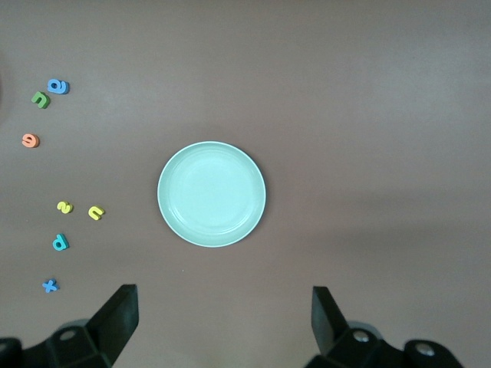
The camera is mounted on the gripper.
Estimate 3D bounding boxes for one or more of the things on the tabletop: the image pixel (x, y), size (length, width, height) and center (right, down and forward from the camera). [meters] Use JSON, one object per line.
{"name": "turquoise plate", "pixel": [212, 194], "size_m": [0.194, 0.194, 0.021], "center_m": [-0.062, 0.020, 0.561]}

